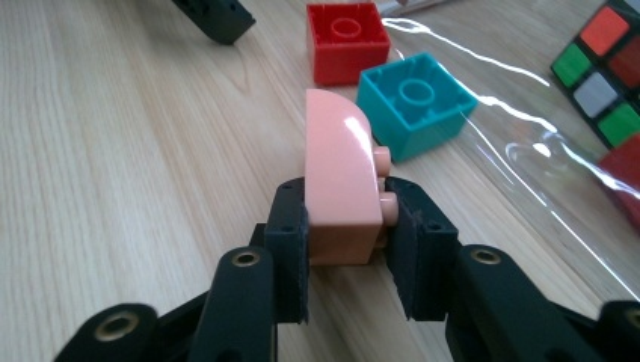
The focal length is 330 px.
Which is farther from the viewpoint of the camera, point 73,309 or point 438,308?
point 73,309

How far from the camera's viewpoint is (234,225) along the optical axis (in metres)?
0.113

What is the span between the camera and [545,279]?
108mm

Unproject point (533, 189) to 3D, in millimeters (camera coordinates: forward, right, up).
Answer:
(126, 82, -3)

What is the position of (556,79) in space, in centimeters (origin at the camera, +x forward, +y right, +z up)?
(16.0, 11.6, 5.0)

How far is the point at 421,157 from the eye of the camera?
0.132 meters

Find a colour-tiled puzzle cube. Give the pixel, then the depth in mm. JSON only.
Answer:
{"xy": [603, 68], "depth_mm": 136}

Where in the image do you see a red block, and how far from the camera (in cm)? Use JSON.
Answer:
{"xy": [347, 41], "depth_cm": 13.7}

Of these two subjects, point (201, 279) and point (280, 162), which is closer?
point (201, 279)

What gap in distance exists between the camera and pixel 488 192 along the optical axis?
124 millimetres

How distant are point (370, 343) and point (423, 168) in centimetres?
6.7

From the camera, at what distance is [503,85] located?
0.513 feet

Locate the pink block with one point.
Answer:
(340, 171)

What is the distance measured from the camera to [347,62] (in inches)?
5.41

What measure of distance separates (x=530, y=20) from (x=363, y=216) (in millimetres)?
188

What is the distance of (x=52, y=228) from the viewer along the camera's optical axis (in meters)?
0.110

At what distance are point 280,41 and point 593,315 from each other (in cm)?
16.8

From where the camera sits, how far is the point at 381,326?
9.8 cm

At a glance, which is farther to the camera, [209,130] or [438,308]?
[209,130]

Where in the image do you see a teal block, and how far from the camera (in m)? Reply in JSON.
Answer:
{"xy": [415, 103], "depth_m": 0.116}

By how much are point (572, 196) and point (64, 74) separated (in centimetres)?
22.1
